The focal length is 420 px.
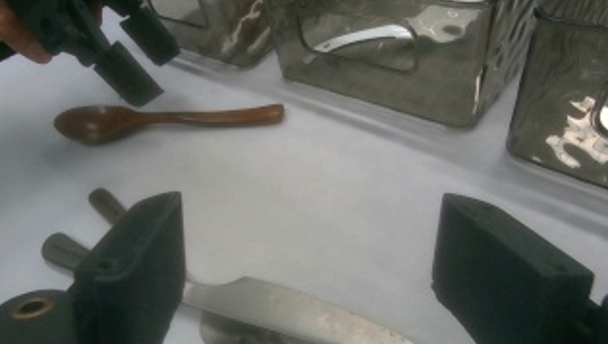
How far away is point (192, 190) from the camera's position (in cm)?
25.8

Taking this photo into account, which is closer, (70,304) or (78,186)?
(70,304)

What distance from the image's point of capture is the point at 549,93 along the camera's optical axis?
0.636ft

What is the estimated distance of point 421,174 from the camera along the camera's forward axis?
0.774 ft

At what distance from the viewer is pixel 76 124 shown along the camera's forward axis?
30.5 centimetres

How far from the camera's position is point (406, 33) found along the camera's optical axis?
23.2 cm

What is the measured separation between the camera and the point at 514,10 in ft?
0.735

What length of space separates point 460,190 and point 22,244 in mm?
262

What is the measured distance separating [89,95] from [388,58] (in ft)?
0.882

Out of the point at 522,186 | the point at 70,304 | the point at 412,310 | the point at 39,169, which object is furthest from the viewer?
the point at 39,169

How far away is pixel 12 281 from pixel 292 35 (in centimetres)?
23.2

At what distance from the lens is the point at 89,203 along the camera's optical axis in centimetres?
26.6

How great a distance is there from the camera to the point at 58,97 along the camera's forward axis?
377mm

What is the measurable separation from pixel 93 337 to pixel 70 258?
19.5cm

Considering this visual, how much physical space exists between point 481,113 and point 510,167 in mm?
40

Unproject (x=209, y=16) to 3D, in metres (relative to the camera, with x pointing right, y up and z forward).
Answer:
(-0.075, 0.123, 0.333)

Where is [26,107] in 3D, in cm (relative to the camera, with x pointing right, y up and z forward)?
(-26.0, 6.1, 37.5)

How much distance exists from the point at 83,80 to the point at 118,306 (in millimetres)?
391

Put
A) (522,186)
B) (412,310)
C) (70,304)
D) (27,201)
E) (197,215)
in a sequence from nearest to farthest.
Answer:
(70,304), (412,310), (522,186), (197,215), (27,201)

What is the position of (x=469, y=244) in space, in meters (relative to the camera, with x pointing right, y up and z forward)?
(0.034, -0.015, 0.090)

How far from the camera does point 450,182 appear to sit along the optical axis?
229mm

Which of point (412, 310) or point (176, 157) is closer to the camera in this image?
point (412, 310)

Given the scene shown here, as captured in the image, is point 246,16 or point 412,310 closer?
point 412,310
